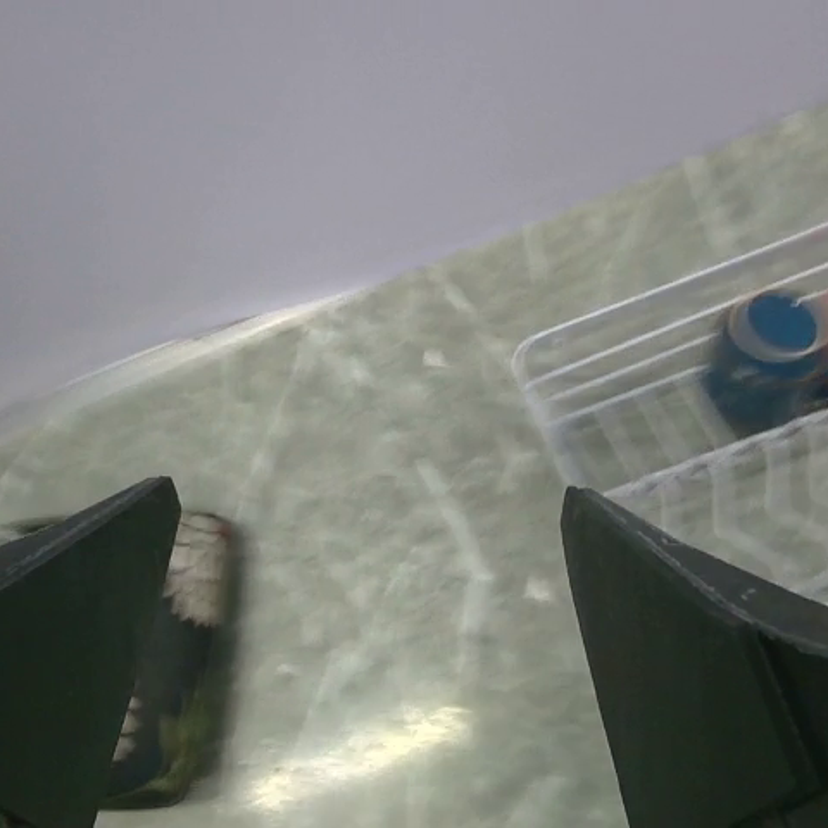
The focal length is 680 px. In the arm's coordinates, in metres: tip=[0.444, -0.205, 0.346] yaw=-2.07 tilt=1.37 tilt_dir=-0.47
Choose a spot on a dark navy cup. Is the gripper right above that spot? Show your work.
Dark navy cup: at (770, 375)
Going straight down, the gripper lands at: (464, 680)
Error right in the picture ≈ 0.188 m
Error up in the picture ≈ 0.150 m
Picture right, in the arm's axes = (cos(yaw), sin(yaw)) = (cos(-2.07), sin(-2.07)) = (-0.479, -0.878)
Picture up, in the arm's axes = (-sin(yaw), cos(yaw)) = (0.878, -0.479)
Move = error right × picture right + error up × picture up = 0.188 × (-0.479, -0.878) + 0.150 × (0.878, -0.479) = (0.042, -0.237) m
Goal = tip + move = (0.444, -0.205) + (0.042, -0.237) = (0.486, -0.442) m
Distance to move = √(0.042² + (-0.237)²) = 0.241 m
Lined up (within 0.02 m)? 0.241 ≥ 0.02, so no
